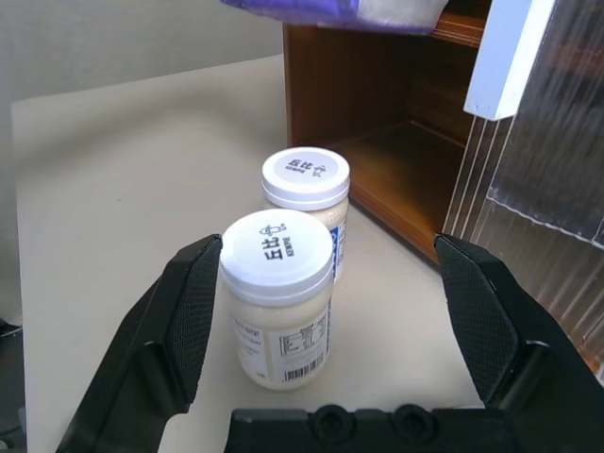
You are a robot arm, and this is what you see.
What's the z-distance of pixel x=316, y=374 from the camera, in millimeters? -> 218 millimeters.
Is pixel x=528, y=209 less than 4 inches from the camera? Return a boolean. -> False
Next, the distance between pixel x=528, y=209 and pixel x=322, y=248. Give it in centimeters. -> 12.4 centimeters.
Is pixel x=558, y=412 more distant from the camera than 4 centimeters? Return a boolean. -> True
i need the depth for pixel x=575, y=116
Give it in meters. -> 0.175 meters.
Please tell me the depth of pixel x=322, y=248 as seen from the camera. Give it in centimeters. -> 18.2 centimeters.
